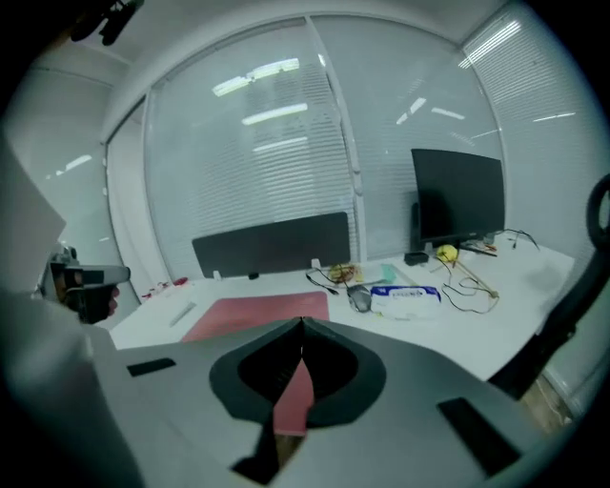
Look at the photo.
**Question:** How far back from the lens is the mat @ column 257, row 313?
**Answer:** 420 mm

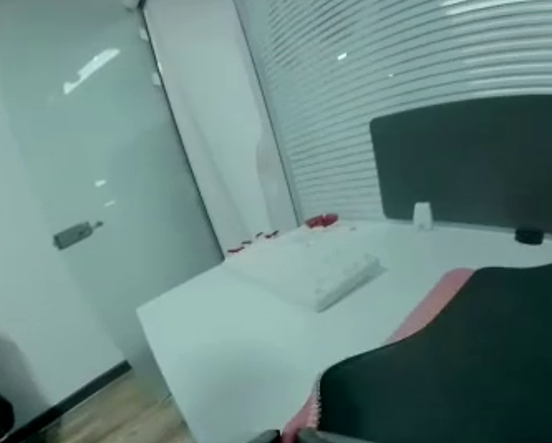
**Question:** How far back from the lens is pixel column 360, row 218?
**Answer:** 692 mm

